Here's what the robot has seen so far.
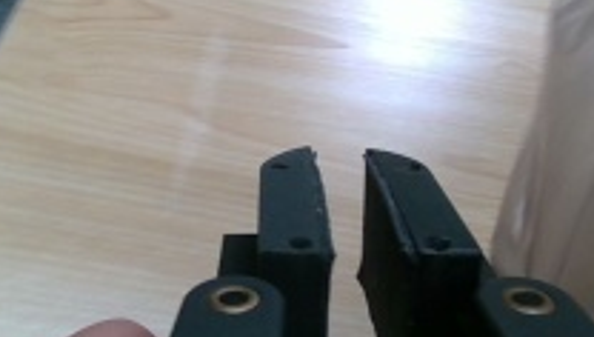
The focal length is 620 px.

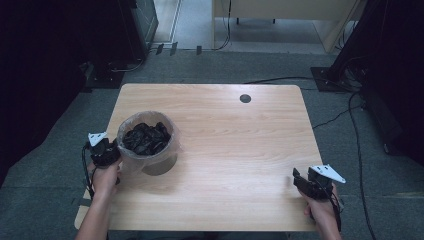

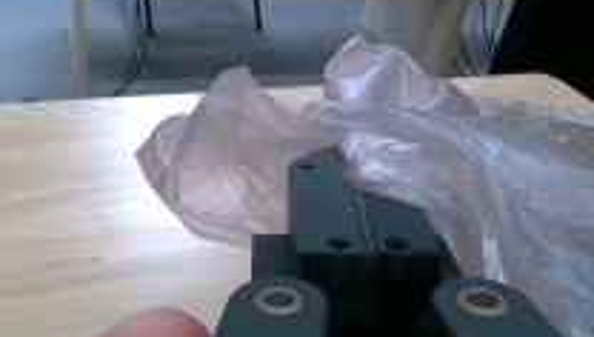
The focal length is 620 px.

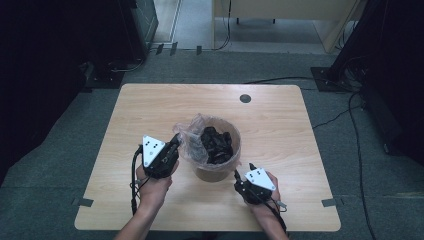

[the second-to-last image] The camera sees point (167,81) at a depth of 1.873 metres.
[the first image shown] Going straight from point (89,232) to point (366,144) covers 0.098 metres.
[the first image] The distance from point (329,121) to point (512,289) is 0.153 metres.
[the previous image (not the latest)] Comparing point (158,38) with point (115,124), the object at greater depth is point (158,38).
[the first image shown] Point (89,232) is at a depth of 0.176 metres.
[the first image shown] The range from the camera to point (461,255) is 0.076 metres.
